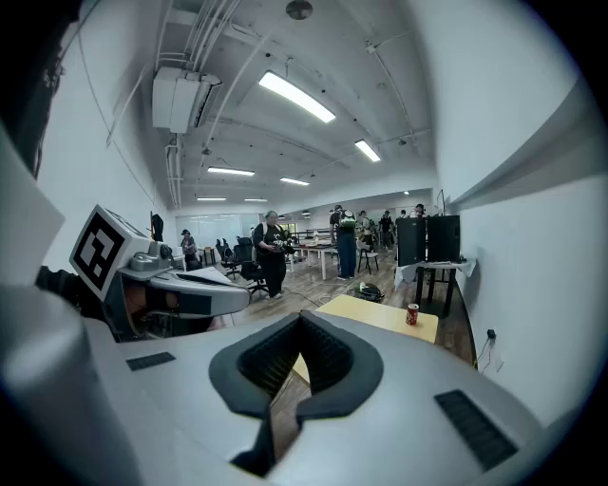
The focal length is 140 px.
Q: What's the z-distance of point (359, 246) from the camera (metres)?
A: I'd estimate 3.43m.
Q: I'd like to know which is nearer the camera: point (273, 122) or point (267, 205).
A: Pretty sure it's point (273, 122).
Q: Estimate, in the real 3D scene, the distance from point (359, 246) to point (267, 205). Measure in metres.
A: They're about 4.18m apart.
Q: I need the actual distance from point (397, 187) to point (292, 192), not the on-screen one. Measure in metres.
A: 4.26m
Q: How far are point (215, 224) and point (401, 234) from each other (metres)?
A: 6.34m or so.
